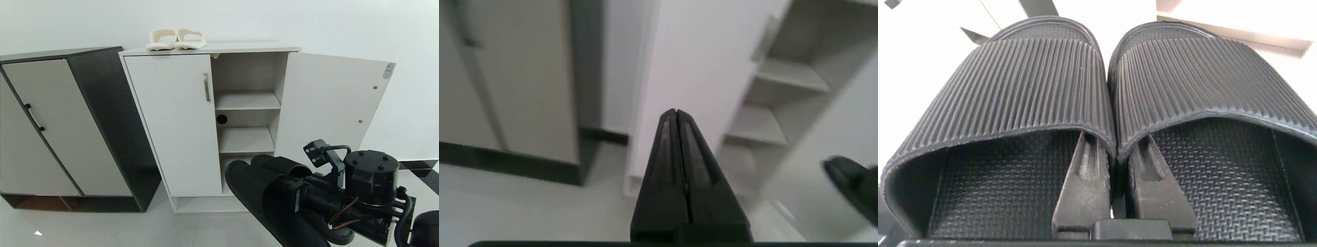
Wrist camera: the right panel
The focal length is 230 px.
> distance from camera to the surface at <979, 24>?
approximately 74.1 cm
